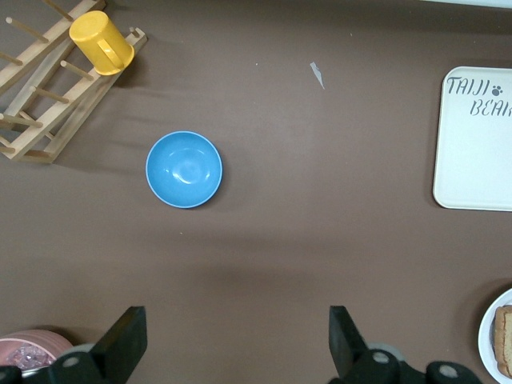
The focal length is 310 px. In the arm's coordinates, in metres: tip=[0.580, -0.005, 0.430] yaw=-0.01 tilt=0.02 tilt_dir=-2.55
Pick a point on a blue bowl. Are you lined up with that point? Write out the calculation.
Blue bowl: pixel (184, 164)
Where the gripper would land: (257, 205)
Error right in the picture ≈ -0.135 m
Error up in the picture ≈ 0.081 m
Picture right, in the arm's axes = (cos(yaw), sin(yaw)) = (cos(-0.01), sin(-0.01)) = (1.000, -0.010)
Picture up, in the arm's axes = (-sin(yaw), cos(yaw)) = (0.010, 1.000)
Move = error right × picture right + error up × picture up = -0.135 × (1.000, -0.010) + 0.081 × (0.010, 1.000) = (-0.134, 0.082) m
Target = tip + move = (0.580, -0.005) + (-0.134, 0.082) = (0.446, 0.077) m
Length of the move = √((-0.134)² + 0.082²) = 0.157 m
Lined up (within 0.02 m)? 0.157 ≥ 0.02, so no
